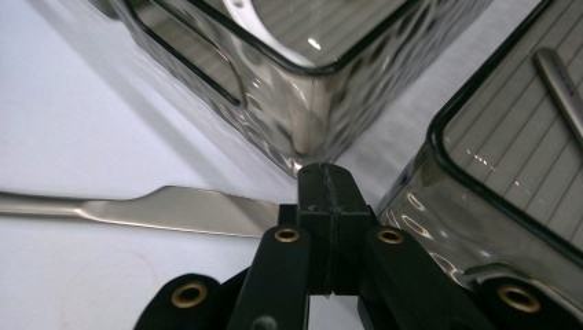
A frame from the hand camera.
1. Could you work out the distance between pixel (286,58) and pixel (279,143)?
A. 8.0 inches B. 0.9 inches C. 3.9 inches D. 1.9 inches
D. 1.9 inches
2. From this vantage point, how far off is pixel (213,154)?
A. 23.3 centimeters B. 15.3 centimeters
B. 15.3 centimeters
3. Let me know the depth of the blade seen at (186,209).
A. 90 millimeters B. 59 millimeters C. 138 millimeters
C. 138 millimeters
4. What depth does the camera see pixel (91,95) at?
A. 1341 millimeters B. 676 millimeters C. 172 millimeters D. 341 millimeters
C. 172 millimeters
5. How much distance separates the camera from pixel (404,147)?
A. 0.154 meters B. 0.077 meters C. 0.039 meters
A. 0.154 meters
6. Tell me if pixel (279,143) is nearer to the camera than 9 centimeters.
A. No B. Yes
A. No
